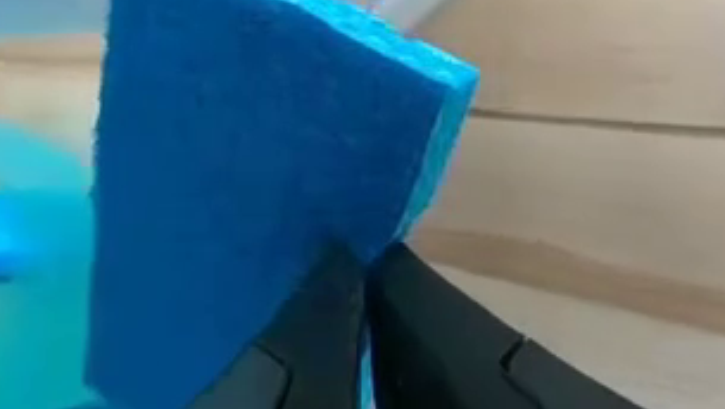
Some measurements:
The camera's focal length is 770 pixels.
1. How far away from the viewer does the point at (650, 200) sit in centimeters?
around 19.1 centimetres
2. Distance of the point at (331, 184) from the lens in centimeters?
around 10.3 centimetres
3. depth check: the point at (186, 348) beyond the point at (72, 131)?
nope
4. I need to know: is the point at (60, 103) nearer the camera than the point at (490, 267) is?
nope
